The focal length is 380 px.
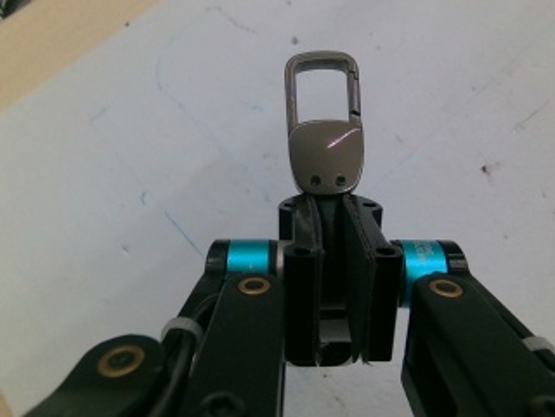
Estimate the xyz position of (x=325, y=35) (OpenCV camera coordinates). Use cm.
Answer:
(3.4, -12.4, 26.7)

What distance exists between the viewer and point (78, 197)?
240 millimetres

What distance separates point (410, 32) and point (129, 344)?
11.04 inches

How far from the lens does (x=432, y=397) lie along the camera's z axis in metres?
0.065

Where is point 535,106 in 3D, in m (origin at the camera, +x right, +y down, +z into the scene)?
(0.173, -0.068, 0.245)

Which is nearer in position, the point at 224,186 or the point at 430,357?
the point at 430,357

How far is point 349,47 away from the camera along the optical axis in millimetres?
263

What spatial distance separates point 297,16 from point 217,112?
0.313 ft

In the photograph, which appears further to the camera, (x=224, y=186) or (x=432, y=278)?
(x=224, y=186)

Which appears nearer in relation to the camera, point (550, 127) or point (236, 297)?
point (236, 297)

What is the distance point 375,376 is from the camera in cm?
20.3

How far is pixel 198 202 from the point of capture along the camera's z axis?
236mm

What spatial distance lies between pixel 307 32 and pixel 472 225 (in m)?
0.173

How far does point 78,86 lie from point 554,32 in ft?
1.113

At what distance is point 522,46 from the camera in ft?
0.849

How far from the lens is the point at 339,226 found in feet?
0.315

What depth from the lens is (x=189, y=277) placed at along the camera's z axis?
0.731 ft
